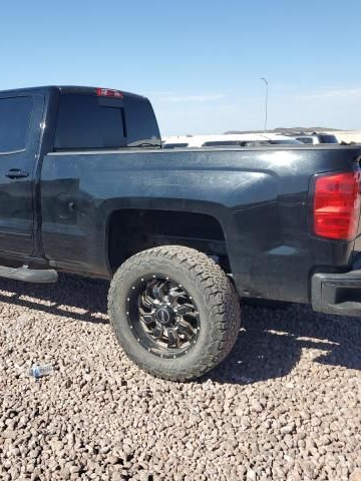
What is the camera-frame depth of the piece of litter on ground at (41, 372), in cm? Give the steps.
Opposite edges: (29, 372), (53, 370)
Real size across the line of sight ≈ 17.4 cm
Apparent size = sqrt((53 - 29)^2 + (372 - 370)^2) = 24 px
Focal length ≈ 500 px
Distance = focal length * real size / apparent size = 500 * 17.4 / 24 = 362.5 cm
